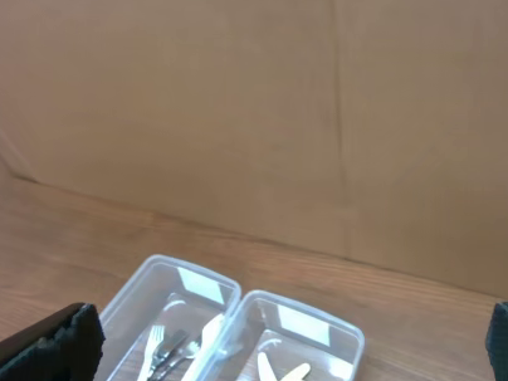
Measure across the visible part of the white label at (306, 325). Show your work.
True size ~ 7.9 cm
Endpoints: (279, 315), (328, 334)
Size in the image = sqrt((328 - 279)**2 + (334 - 315)**2) = 53 px
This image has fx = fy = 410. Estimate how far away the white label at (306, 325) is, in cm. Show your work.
Depth = focal length * true size / size in the image = 410 * 7.9 / 53 = 61.1 cm
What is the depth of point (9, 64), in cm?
73.3
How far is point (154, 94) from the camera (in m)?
0.64
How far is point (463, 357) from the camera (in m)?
0.59
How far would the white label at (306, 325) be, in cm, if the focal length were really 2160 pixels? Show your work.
Depth = focal length * true size / size in the image = 2160 * 7.9 / 53 = 322.0 cm
